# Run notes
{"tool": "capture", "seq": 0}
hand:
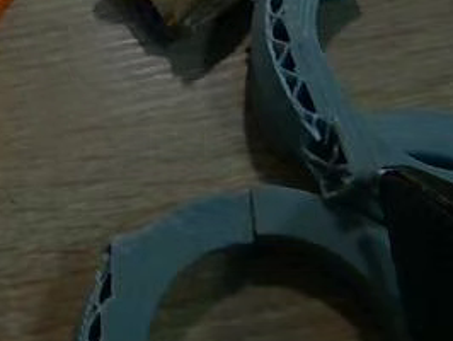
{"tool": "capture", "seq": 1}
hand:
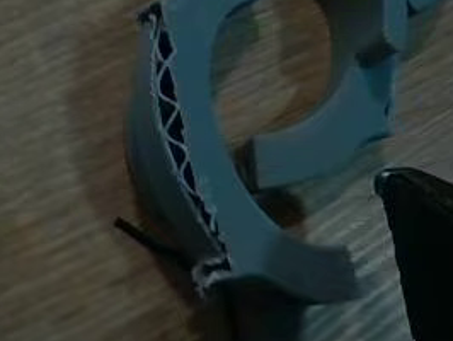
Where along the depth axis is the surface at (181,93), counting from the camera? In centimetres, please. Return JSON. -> {"value_cm": 10.3}
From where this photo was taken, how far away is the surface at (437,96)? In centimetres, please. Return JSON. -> {"value_cm": 14.1}
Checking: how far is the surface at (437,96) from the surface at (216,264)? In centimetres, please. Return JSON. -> {"value_cm": 6.3}
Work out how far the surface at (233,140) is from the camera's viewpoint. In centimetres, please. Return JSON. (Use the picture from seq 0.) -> {"value_cm": 14.7}
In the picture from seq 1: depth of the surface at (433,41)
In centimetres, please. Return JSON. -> {"value_cm": 14.3}
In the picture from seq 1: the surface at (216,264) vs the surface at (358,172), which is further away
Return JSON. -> {"value": "surface at (358,172)"}
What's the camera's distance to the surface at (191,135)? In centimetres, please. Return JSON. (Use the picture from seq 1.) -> {"value_cm": 10.2}
